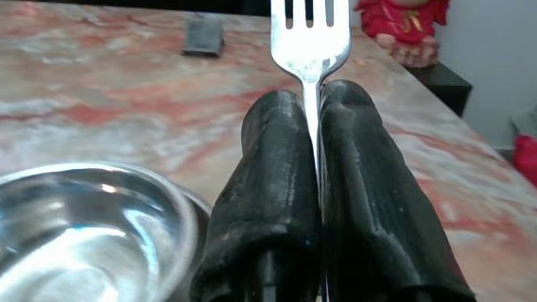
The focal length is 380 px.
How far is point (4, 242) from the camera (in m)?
0.219
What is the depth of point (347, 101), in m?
0.089
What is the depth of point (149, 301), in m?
0.169
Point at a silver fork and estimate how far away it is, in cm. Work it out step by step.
Pixel: (309, 53)
Endpoints: (273, 58), (347, 57)
Span in the image = √((347 − 273)² + (58 − 57)²) = 74 px
Real span ≈ 2.1 cm
Depth = focal length × real span / span in the image = 380 × 2.1 / 74 = 10.8 cm
